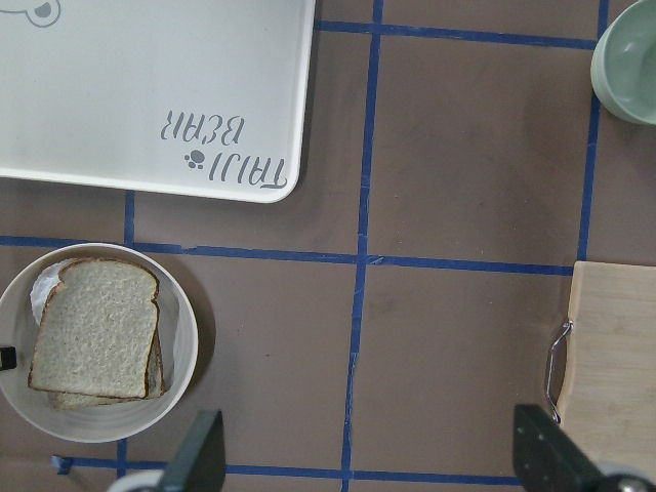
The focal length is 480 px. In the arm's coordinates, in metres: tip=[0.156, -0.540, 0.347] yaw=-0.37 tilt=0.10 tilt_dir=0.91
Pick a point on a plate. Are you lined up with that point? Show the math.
Plate: pixel (108, 422)
Where the gripper would land: (333, 295)
Offset right in the picture: about -0.241 m
Offset up in the picture: about -0.127 m
Picture right, in the arm's axes = (cos(yaw), sin(yaw)) = (cos(-0.37), sin(-0.37)) = (0.932, -0.362)
Picture up, in the arm's axes = (-sin(yaw), cos(yaw)) = (0.362, 0.932)
Move = offset right * picture right + offset up * picture up = -0.241 * (0.932, -0.362) + (-0.127) * (0.362, 0.932) = (-0.271, -0.031) m
Target = tip + move = (0.156, -0.540) + (-0.271, -0.031) = (-0.115, -0.571) m
Distance to move = sqrt((-0.271)^2 + (-0.031)^2) = 0.273 m
Lined up (within 0.02 m)? 0.273 >= 0.02, so no
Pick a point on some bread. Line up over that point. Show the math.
Bread: pixel (96, 337)
Where the gripper would land: (333, 295)
Offset right in the picture: about -0.236 m
Offset up in the picture: about -0.031 m
Picture right, in the arm's axes = (cos(yaw), sin(yaw)) = (cos(-0.37), sin(-0.37)) = (0.932, -0.362)
Picture up, in the arm's axes = (-sin(yaw), cos(yaw)) = (0.362, 0.932)
Move = offset right * picture right + offset up * picture up = -0.236 * (0.932, -0.362) + (-0.031) * (0.362, 0.932) = (-0.231, 0.057) m
Target = tip + move = (0.156, -0.540) + (-0.231, 0.057) = (-0.075, -0.483) m
Distance to move = sqrt((-0.231)^2 + 0.057^2) = 0.238 m
Lined up already (within 0.02 m)? 0.238 >= 0.02, so no
